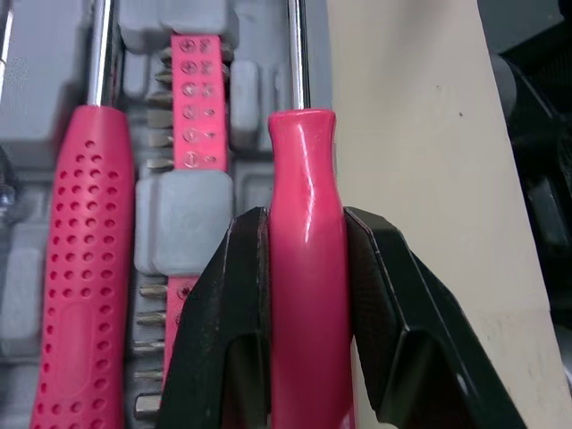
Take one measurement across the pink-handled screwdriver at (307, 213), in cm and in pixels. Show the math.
Physical size ≈ 1.9 cm
Edge pixels: (269, 215), (343, 213)
Apparent size = sqrt((343 - 269)^2 + (215 - 213)^2) = 74 px
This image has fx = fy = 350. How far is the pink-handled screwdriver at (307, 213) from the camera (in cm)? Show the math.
Depth = focal length * physical size / apparent size = 350 * 1.9 / 74 = 9.0 cm
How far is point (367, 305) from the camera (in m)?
0.071
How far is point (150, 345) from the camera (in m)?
0.093
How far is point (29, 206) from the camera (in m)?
0.099
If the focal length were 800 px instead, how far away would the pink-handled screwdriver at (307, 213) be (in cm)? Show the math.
Depth = focal length * physical size / apparent size = 800 * 1.9 / 74 = 20.5 cm
